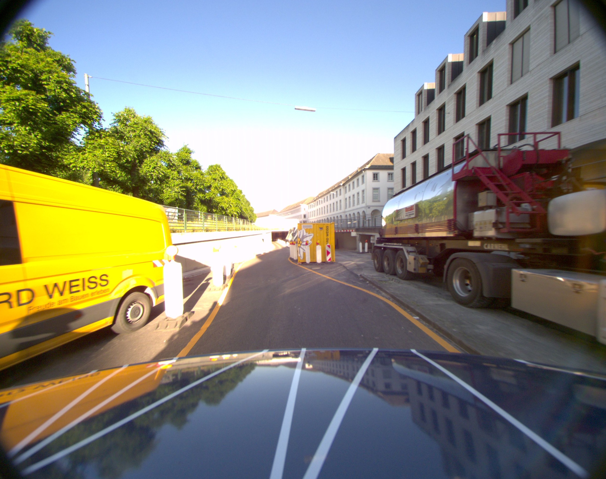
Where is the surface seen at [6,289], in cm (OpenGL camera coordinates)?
(-318, -50, -227)

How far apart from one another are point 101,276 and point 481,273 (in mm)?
6330

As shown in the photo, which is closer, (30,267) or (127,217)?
(30,267)

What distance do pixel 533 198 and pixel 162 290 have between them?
691 centimetres

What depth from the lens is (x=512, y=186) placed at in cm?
400

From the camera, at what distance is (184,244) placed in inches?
417

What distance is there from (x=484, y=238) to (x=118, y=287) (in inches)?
257

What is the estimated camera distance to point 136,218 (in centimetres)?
411

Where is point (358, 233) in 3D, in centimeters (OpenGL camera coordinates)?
(733, 112, -2858)

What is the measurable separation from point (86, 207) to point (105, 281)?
46.3 inches

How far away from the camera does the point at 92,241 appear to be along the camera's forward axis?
3226mm

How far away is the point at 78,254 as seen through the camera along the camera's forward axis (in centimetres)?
301

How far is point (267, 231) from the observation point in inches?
1576

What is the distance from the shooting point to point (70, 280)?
9.40 feet

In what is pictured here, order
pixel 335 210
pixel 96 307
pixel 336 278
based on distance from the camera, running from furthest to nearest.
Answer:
pixel 335 210
pixel 336 278
pixel 96 307

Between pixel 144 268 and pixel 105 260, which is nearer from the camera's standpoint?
pixel 105 260

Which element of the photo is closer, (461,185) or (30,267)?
(30,267)

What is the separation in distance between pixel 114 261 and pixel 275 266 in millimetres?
10881

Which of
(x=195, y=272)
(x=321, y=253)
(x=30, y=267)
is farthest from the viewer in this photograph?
(x=321, y=253)

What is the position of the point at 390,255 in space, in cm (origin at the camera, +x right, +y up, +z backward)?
(336, -54, -827)

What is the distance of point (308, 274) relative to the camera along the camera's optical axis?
10.2 meters

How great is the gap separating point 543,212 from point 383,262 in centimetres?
547

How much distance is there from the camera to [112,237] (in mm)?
3544
